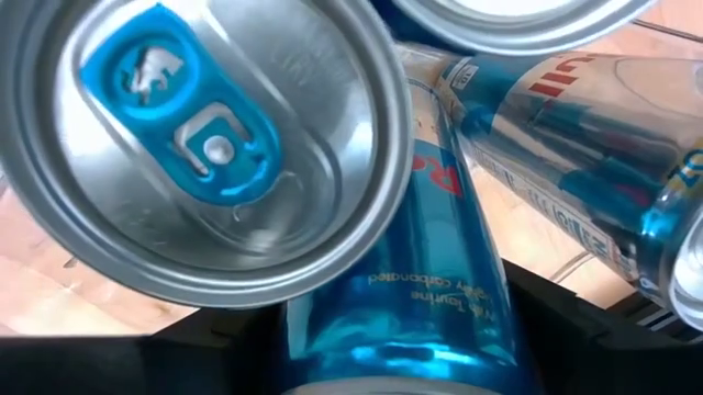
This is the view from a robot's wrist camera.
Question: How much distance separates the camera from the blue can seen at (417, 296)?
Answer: 0.062m

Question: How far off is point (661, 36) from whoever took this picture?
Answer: 0.193m

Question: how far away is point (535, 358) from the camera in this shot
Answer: 0.068m

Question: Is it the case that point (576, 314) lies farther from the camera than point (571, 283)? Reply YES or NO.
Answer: NO

